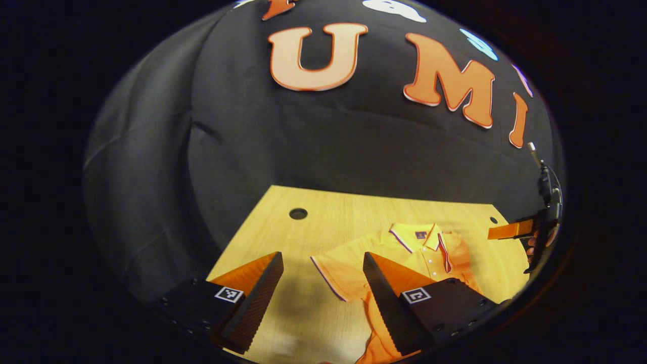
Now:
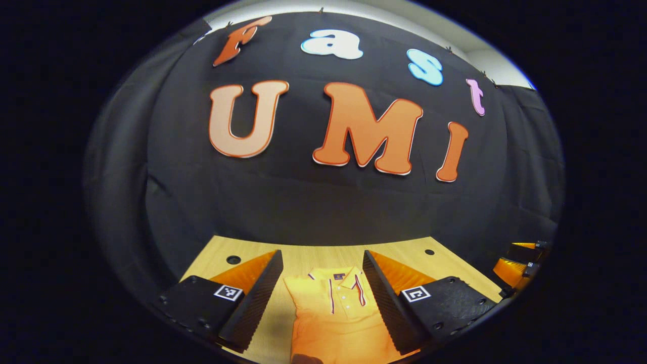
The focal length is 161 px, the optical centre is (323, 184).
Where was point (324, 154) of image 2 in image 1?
[415, 91]
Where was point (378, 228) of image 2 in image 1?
[456, 185]
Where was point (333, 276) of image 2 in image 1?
[415, 234]
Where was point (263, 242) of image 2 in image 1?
[333, 191]
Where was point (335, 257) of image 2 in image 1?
[413, 213]
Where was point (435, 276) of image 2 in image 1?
[498, 247]
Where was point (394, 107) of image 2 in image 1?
[472, 66]
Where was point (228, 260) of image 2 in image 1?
[292, 214]
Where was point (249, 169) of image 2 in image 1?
[326, 103]
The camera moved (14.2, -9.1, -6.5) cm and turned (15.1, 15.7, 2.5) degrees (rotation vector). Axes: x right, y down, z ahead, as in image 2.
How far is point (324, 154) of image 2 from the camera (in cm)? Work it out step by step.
Same point in image 1: (415, 91)
Lens distortion: too large to triangulate
Estimated depth ≈ 53.3 cm
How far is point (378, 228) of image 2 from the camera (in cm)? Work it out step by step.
Same point in image 1: (456, 185)
Lens distortion: too large to triangulate
Estimated depth ≈ 66.7 cm
